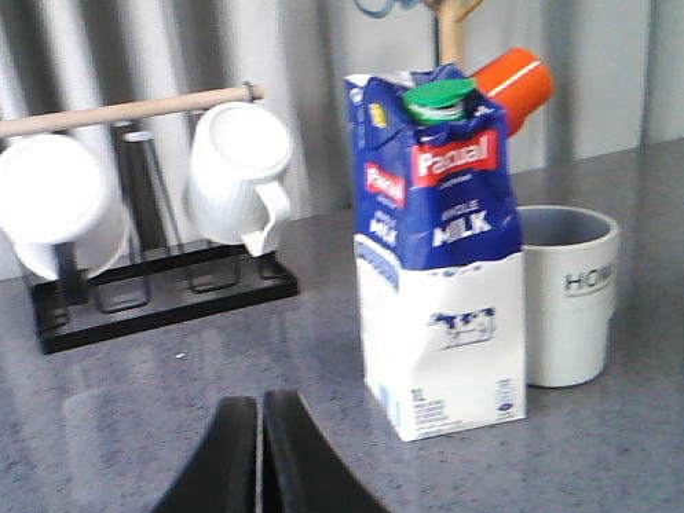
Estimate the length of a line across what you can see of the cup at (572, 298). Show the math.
Real span ≈ 11.3 cm
Edges: (567, 206), (577, 382)
Span in pixels = √((577 − 567)² + (382 − 206)²) = 176 px
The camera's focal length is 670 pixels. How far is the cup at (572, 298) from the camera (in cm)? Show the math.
Distance = focal length × real span / span in pixels = 670 × 11.3 / 176 = 43.0 cm
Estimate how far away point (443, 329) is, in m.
0.36
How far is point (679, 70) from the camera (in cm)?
87.9
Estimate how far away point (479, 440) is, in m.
0.38
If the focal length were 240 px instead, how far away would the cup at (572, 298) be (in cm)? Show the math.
Distance = focal length × real span / span in pixels = 240 × 11.3 / 176 = 15.4 cm
